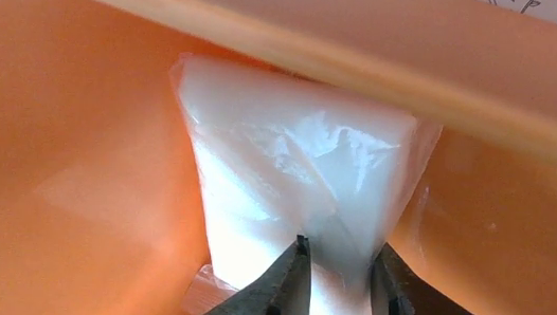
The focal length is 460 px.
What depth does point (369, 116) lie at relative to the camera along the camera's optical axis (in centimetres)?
11.1

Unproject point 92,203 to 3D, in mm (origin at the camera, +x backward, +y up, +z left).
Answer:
(-136, -13, 51)

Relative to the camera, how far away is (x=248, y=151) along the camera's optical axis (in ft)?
0.428

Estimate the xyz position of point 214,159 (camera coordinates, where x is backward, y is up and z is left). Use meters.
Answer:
(-0.139, -0.001, 0.018)

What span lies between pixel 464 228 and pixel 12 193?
14.3 centimetres

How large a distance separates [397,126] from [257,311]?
0.054 meters

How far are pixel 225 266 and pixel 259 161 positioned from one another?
0.181 ft

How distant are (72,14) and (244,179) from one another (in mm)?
58

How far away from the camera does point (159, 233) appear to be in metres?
0.165

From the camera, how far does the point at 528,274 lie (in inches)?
6.35

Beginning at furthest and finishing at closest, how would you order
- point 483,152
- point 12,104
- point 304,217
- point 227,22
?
point 483,152, point 304,217, point 12,104, point 227,22

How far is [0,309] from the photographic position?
0.115 meters

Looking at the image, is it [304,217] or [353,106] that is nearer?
[353,106]

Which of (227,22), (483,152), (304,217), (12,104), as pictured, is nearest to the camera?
(227,22)

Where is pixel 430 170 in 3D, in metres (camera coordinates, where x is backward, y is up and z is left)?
(-0.166, -0.005, -0.057)

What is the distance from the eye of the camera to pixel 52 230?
4.90 inches

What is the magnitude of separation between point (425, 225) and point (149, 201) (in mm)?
101

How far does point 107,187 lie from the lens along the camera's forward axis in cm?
13.9

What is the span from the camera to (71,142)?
12.4 centimetres

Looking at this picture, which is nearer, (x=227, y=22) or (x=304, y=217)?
(x=227, y=22)

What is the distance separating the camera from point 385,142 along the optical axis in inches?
4.32

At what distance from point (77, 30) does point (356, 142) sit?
7.0 cm

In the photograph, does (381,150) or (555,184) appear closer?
(381,150)
